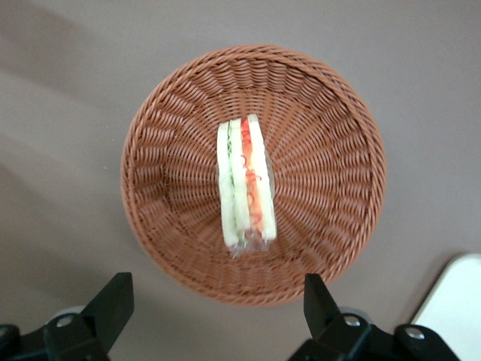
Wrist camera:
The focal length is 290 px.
How far must I translate sideways so my jaws align with the basket located at (323,188) (cm)?
=> For the basket located at (323,188): 11.4cm right.
Along the line the hand is pointing, how far ahead of the fingertips does the basket located at (323,188) lie (cm)?
=> The basket located at (323,188) is 20.3cm ahead.
What vertical correction in the tool frame aligns the tool tip with the basket located at (323,188) (cm)?
=> 1.4cm up.
